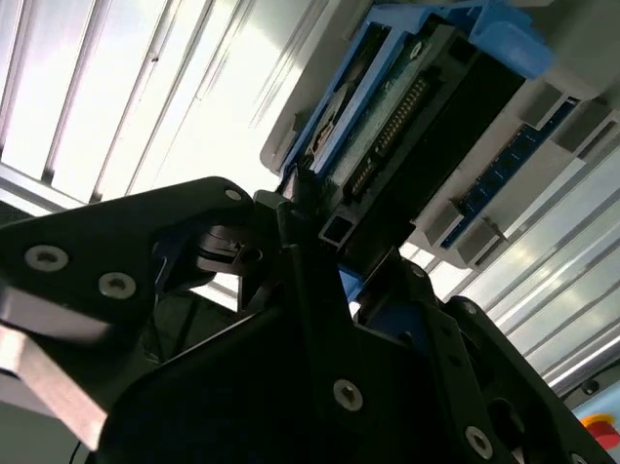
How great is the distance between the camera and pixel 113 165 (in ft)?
1.010

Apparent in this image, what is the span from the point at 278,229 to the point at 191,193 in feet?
0.086

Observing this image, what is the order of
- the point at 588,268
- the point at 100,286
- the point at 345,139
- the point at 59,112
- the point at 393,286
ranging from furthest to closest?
the point at 588,268 → the point at 59,112 → the point at 345,139 → the point at 393,286 → the point at 100,286

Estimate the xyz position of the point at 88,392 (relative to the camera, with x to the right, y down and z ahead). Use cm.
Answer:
(-3.5, 2.6, 6.1)

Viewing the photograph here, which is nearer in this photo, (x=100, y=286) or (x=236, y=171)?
(x=100, y=286)

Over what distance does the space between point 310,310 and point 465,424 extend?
3.7 cm

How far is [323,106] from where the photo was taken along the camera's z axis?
0.219 metres

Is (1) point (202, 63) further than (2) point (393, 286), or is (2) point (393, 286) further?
(1) point (202, 63)

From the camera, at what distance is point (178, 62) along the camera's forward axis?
0.877 ft

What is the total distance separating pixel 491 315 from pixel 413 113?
13.03 inches

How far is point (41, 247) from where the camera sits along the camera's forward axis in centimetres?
7.0

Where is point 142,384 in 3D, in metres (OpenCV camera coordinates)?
(-0.027, 0.024, 0.061)

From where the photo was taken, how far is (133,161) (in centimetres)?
30.6

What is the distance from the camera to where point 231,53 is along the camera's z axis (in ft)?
0.864

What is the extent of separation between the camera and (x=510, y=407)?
0.093 metres

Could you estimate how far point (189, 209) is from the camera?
3.84 inches

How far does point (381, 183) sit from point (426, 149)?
0.052 feet

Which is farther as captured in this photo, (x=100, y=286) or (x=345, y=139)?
(x=345, y=139)

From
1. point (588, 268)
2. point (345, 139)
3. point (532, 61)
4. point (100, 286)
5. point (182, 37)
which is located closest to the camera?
point (100, 286)

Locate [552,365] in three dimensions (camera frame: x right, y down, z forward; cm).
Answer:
(26.2, 14.4, 41.6)

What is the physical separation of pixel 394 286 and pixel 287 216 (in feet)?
0.134

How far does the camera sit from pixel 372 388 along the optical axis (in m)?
0.071

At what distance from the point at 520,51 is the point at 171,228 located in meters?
0.094
